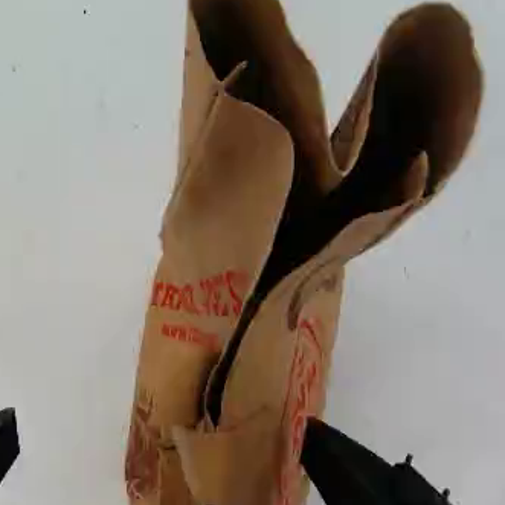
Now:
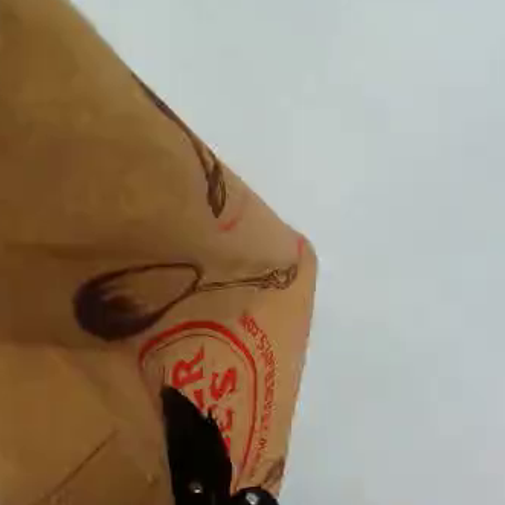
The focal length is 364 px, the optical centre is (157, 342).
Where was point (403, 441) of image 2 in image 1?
out of view
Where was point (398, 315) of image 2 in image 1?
out of view
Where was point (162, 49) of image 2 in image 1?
out of view
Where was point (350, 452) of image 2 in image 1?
out of view
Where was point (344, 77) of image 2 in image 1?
out of view
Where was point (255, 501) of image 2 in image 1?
on the gripper
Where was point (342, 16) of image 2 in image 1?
out of view
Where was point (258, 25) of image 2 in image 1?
out of view
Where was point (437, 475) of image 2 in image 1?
out of view
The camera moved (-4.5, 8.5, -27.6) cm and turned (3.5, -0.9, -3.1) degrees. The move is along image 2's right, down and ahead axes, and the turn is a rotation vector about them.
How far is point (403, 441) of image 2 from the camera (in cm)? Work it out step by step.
Match in image 1: out of view, so can't triangulate
Estimated depth ≈ 66.8 cm
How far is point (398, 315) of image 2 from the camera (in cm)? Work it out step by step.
Match in image 1: out of view, so can't triangulate
Estimated depth ≈ 66.2 cm
